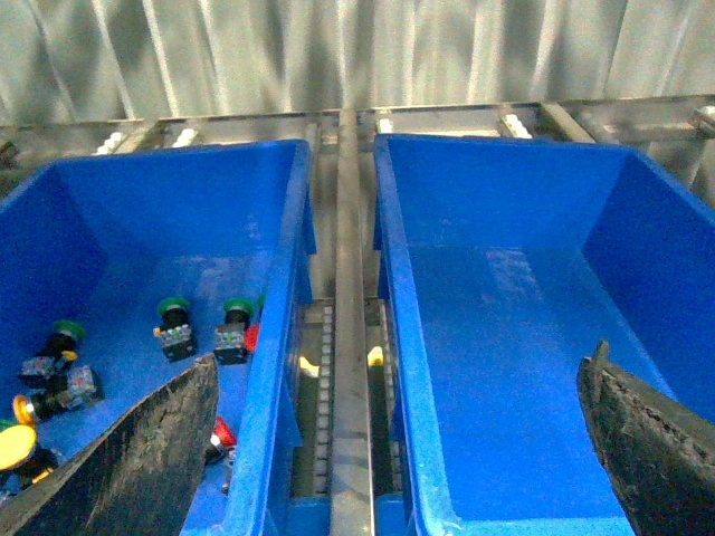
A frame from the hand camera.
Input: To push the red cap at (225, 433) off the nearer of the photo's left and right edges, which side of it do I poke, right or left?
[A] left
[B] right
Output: B
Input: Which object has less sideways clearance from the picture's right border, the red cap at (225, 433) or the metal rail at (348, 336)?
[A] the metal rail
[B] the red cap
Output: A
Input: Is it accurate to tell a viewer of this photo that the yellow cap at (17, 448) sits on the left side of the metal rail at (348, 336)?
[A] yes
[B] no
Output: A
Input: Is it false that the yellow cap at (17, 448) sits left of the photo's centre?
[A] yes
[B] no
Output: B
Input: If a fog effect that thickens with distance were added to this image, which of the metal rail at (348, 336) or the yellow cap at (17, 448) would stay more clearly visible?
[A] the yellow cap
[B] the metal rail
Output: A
